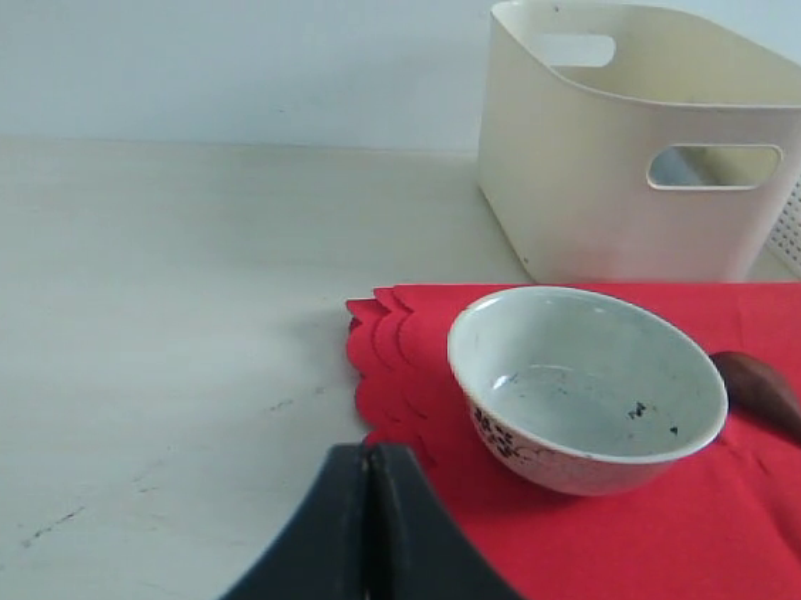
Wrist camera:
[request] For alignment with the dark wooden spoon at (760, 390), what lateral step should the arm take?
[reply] I'd say 19.7 centimeters right.
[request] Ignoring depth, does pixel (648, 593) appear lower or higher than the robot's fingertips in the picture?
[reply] Pixel (648, 593) is lower in the picture.
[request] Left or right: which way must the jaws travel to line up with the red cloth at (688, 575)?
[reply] Should be right.
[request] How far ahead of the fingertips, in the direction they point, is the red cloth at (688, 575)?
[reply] Around 12.9 centimeters forward.
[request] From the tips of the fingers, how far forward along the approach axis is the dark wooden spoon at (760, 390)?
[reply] 21.9 centimeters forward.
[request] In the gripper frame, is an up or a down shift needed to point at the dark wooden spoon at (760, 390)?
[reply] Move the gripper down.
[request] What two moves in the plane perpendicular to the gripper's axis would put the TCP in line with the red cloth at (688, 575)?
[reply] Move 12.8 centimeters right and 13.0 centimeters down.
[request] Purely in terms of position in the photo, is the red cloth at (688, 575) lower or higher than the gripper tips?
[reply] The red cloth at (688, 575) is lower in the photo.
